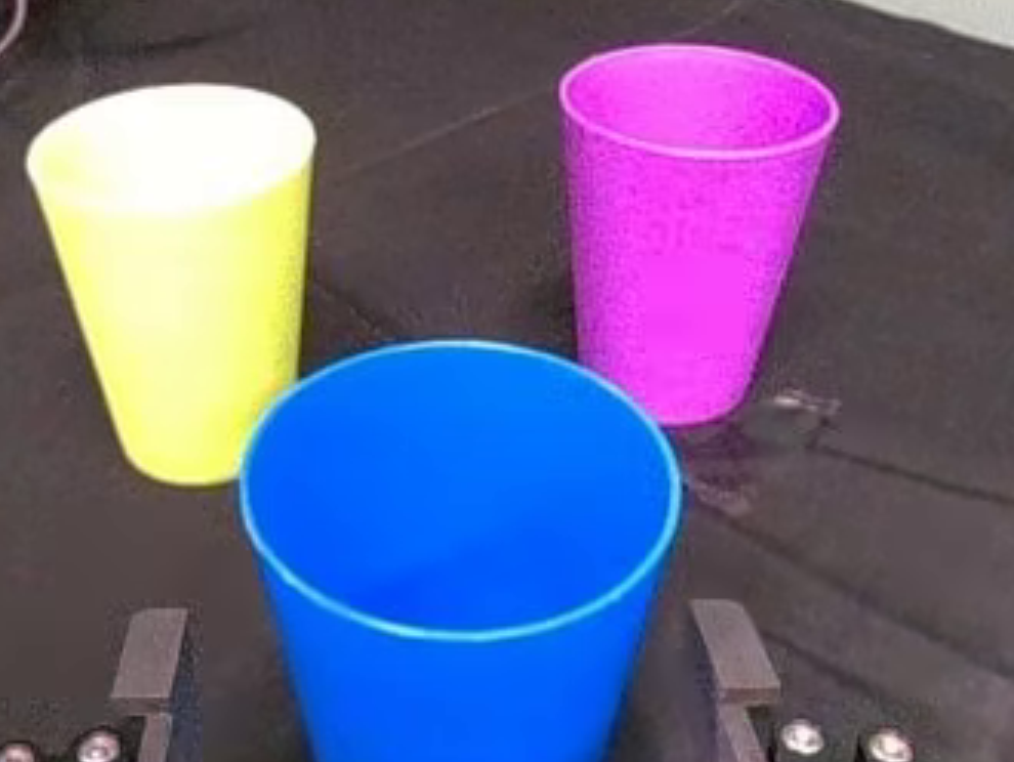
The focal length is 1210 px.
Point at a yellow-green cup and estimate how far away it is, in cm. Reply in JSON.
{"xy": [173, 271], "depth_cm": 25.1}
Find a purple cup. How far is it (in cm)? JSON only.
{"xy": [689, 225], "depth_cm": 27.1}
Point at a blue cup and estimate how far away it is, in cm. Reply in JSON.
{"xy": [465, 594], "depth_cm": 22.6}
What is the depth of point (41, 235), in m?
0.403
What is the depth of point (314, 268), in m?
0.379
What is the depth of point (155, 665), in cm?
16.4
